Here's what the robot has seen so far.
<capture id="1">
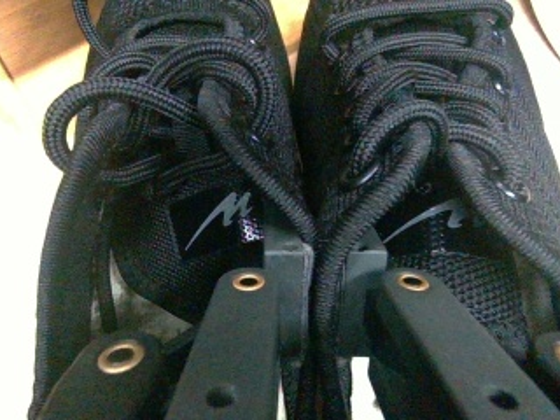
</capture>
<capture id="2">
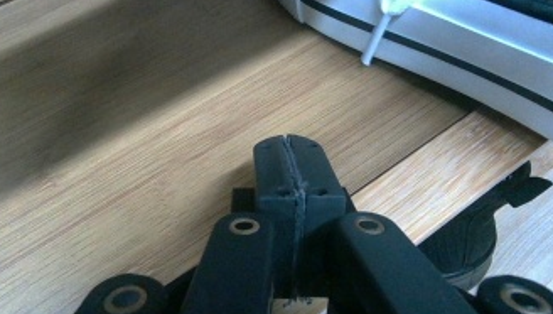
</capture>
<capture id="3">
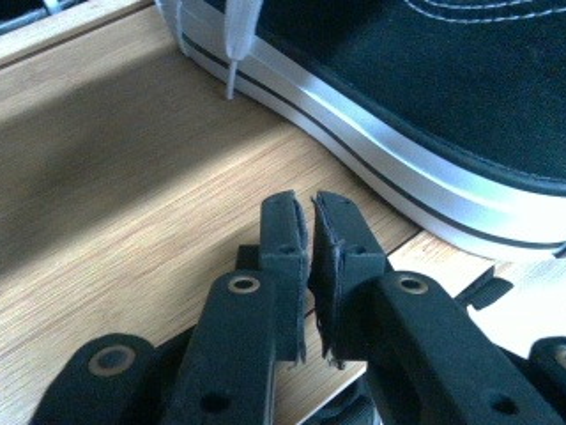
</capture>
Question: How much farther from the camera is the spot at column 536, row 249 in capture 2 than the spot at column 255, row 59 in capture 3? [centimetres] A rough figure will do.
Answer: 14 centimetres

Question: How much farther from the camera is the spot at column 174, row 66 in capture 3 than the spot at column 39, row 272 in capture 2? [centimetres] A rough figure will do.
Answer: 7 centimetres

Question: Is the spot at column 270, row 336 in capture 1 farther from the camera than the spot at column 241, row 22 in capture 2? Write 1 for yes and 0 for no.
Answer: 0

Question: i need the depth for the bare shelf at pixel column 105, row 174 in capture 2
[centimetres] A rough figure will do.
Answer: Approximately 12 centimetres

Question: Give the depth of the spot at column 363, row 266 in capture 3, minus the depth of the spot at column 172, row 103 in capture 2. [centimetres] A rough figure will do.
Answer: -6 centimetres

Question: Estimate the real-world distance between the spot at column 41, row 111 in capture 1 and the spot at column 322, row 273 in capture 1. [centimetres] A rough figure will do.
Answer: Approximately 21 centimetres

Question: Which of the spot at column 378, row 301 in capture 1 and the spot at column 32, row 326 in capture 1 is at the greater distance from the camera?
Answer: The spot at column 32, row 326 in capture 1

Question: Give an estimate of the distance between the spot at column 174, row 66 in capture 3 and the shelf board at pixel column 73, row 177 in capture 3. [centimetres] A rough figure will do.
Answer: Approximately 7 centimetres

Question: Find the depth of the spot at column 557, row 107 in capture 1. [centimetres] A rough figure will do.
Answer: Approximately 23 centimetres

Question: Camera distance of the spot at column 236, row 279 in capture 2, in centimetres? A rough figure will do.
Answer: Approximately 6 centimetres

